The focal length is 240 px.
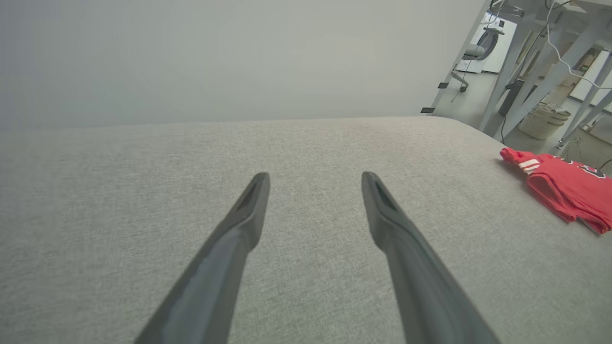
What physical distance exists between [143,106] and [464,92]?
2.781 m

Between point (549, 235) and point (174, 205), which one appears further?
point (549, 235)

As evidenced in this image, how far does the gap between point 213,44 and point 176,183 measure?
365 millimetres

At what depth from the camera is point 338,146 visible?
33.8 cm

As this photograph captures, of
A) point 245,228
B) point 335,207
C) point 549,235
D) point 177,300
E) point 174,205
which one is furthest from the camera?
point 549,235

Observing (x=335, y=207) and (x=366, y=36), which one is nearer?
(x=335, y=207)

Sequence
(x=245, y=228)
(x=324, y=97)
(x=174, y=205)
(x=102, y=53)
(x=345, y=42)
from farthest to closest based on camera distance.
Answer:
(x=324, y=97), (x=345, y=42), (x=102, y=53), (x=174, y=205), (x=245, y=228)

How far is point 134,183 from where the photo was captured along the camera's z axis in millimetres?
217

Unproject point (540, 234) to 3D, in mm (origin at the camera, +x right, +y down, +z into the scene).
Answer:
(285, 86, 268)

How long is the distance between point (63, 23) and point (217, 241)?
556 mm

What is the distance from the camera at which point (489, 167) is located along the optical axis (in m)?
0.379

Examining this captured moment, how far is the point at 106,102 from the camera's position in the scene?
46.6 cm

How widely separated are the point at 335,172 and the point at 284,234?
112mm

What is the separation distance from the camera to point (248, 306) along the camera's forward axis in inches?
6.04

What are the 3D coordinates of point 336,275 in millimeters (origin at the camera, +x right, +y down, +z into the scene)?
(25, 88, 181)

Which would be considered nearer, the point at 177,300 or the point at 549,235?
the point at 177,300

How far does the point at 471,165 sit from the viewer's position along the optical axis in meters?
0.370

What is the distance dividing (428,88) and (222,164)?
74.7cm

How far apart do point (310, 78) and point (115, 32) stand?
1.319 ft

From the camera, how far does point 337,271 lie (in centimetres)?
18.4

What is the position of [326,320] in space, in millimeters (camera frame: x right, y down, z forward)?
(14, 106, 156)

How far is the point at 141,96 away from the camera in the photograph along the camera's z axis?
48.3 cm

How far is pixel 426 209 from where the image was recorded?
0.261 m
